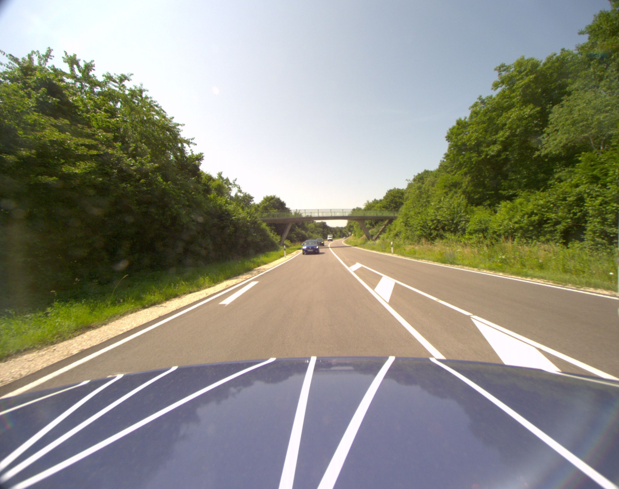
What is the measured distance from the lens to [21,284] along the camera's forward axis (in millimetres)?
7001

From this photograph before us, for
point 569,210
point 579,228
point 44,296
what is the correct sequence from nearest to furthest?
point 44,296
point 569,210
point 579,228

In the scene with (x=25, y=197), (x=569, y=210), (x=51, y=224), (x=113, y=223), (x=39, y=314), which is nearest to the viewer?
(x=39, y=314)

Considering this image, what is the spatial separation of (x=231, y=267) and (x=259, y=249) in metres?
15.3

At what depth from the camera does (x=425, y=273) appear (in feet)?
31.8

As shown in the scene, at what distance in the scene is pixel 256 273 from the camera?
12357 millimetres

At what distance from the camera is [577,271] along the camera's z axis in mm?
8124

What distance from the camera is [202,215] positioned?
46.1 ft

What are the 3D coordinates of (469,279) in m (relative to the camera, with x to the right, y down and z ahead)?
(5.78, 1.27, 8.24)

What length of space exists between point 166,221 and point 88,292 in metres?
5.11

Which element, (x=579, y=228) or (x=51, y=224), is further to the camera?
(x=579, y=228)

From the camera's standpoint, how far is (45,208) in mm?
7148

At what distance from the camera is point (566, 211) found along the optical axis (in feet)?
38.5

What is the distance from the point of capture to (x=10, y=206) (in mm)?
6370

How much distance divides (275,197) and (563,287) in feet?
170

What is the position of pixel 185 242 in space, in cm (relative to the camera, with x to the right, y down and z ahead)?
(-756, -11, 1431)

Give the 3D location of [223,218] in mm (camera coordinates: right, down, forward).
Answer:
(-7085, -2158, 19338)

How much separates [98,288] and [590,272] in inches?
675

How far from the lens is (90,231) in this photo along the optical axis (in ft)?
29.1

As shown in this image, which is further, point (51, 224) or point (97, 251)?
point (97, 251)

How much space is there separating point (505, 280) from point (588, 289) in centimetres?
184

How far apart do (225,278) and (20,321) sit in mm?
6003
